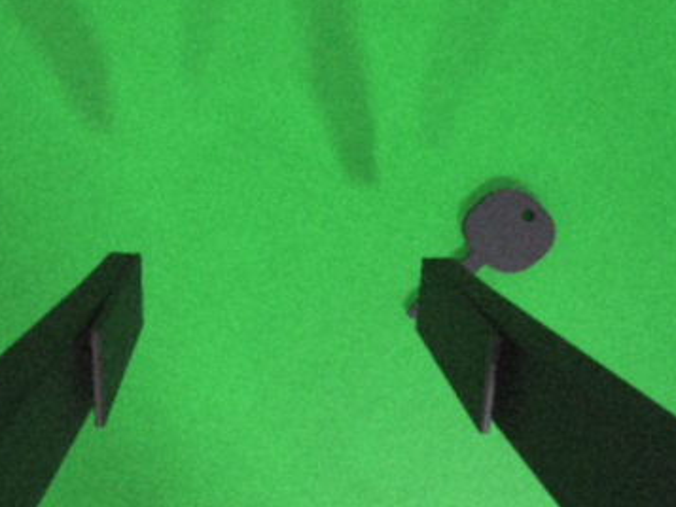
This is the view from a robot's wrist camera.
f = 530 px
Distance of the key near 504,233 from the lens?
181 millimetres

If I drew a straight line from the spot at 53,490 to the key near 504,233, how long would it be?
190 millimetres

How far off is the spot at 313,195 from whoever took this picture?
182 millimetres

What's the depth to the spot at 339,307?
189 millimetres

